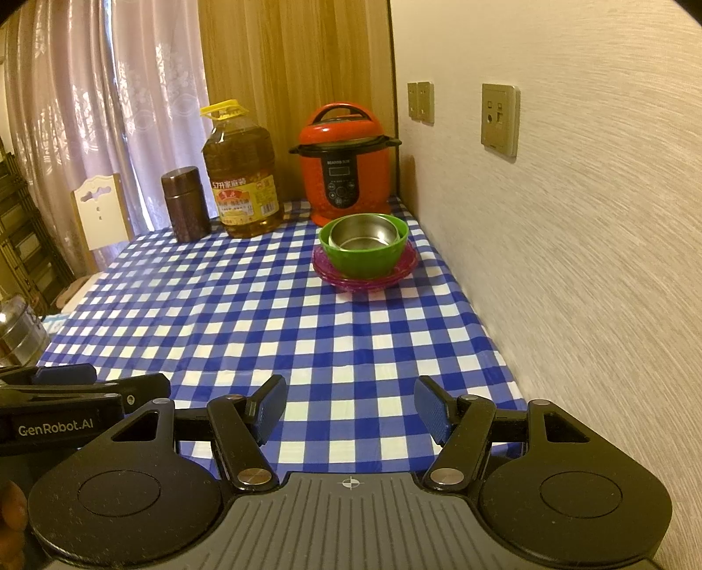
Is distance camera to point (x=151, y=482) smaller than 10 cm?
yes

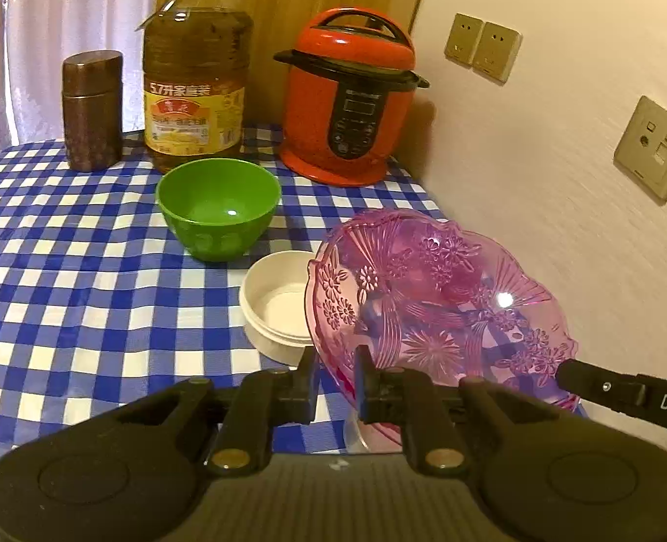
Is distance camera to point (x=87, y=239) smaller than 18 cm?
no

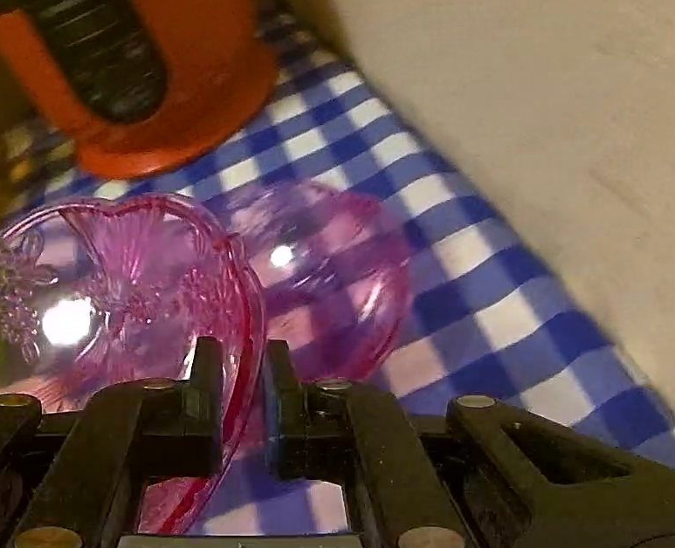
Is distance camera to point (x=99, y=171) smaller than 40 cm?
no

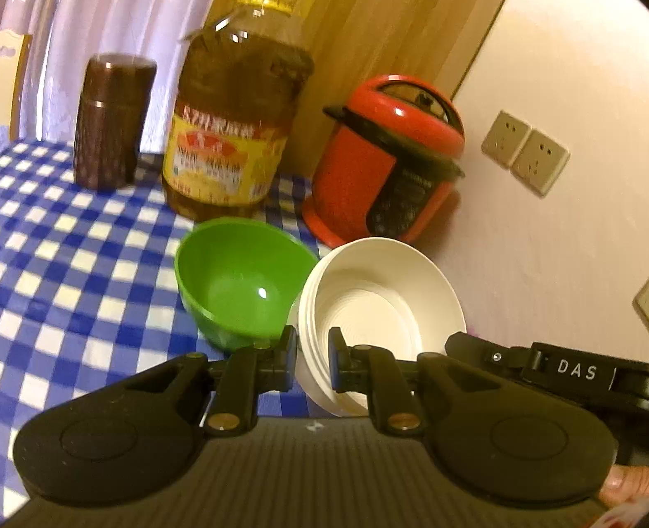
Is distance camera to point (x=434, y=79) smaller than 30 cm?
no

